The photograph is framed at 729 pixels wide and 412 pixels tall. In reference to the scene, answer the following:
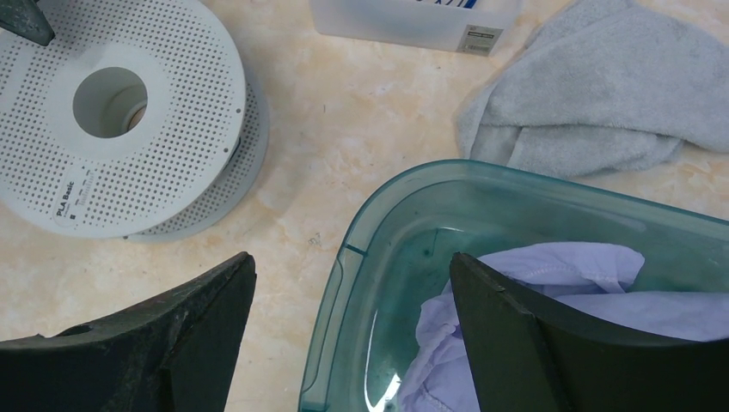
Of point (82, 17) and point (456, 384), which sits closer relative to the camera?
point (456, 384)

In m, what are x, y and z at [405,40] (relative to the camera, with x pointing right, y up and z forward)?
(0.037, 0.152, 0.335)

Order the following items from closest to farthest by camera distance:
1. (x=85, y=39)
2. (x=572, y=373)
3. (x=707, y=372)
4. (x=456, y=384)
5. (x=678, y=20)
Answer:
(x=707, y=372) < (x=572, y=373) < (x=456, y=384) < (x=85, y=39) < (x=678, y=20)

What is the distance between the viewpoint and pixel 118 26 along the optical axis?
0.274 m

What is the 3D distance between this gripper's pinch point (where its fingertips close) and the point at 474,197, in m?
0.155

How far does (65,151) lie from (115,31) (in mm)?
96

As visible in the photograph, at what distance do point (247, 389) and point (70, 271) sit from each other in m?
0.183

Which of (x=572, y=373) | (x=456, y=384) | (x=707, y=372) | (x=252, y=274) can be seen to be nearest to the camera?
(x=707, y=372)

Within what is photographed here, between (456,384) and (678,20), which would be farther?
(678,20)

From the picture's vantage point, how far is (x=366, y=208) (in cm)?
23.7

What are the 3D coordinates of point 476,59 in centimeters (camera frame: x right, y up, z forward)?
(10.3, 13.7, 34.0)

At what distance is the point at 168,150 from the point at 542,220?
27.5cm

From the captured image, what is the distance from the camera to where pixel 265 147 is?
327 millimetres

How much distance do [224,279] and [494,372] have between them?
8.4 centimetres

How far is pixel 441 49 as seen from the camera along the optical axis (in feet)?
1.117

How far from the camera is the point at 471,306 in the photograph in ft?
0.404

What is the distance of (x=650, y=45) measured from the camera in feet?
0.993

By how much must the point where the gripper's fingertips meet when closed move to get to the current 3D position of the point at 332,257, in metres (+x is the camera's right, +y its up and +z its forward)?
(-0.024, -0.021, 0.167)

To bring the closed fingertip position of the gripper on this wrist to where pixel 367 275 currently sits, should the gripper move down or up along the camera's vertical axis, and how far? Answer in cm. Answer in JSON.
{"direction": "down", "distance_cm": 3.6}

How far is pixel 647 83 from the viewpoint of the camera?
0.293 meters

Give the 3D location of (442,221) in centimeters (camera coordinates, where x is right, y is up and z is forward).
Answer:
(6.6, -1.1, 31.5)

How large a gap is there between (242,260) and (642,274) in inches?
11.75

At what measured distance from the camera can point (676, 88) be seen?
0.308 meters

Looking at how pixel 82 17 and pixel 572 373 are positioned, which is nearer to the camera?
pixel 572 373

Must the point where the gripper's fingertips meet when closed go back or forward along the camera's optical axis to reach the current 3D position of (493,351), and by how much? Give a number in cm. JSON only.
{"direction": "back", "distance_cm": 4.4}

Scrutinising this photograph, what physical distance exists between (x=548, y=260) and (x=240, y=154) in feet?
0.869

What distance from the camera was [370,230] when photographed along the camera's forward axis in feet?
0.776
